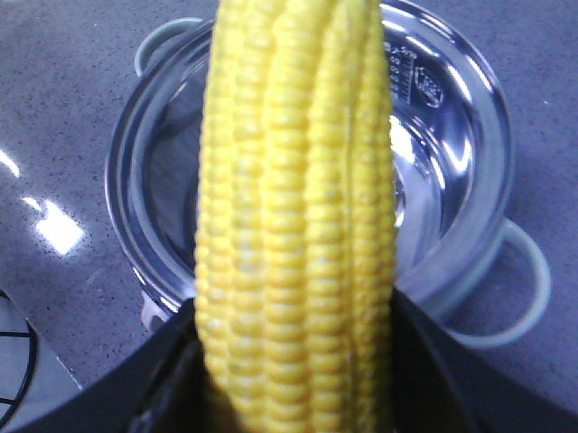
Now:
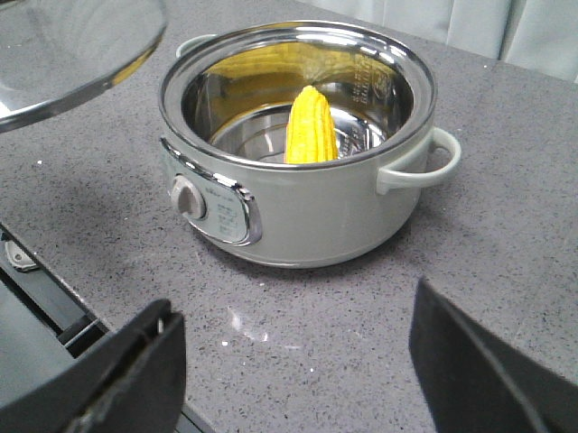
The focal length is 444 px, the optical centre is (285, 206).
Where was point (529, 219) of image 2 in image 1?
out of view
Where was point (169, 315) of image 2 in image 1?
on the gripper
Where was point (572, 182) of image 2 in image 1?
out of view
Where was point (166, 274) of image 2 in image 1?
hidden
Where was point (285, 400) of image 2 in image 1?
out of view
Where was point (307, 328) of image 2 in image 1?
out of view
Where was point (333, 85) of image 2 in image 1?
hidden
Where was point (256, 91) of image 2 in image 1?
hidden
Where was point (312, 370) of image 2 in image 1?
out of view
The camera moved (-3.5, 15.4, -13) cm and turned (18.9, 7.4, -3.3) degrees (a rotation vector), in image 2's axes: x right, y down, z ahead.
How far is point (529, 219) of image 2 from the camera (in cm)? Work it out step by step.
In image 1: out of view, so can't triangulate
Estimated depth ≈ 44.7 cm
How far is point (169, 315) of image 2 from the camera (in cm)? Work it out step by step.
In image 1: it moves with the camera, so can't triangulate
Estimated depth ≈ 10.4 cm
